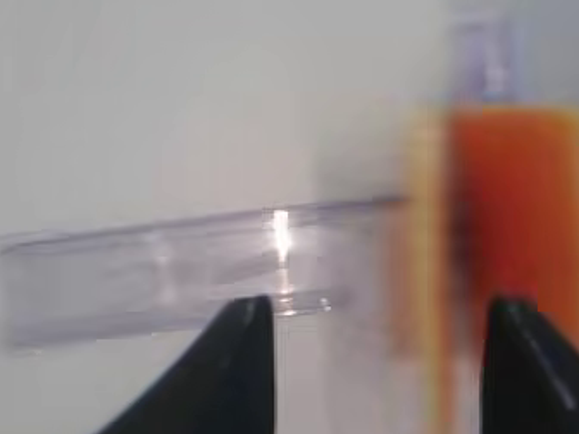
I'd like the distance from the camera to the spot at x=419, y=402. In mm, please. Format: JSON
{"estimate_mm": 276}
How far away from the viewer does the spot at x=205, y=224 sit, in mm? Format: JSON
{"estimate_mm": 278}
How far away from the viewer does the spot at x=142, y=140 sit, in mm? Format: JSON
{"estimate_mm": 278}
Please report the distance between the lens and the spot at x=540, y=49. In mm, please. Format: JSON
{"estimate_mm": 251}
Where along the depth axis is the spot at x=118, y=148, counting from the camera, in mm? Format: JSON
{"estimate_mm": 279}
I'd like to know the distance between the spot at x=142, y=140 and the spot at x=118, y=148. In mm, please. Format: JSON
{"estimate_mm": 8}
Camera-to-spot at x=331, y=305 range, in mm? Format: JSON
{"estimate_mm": 276}
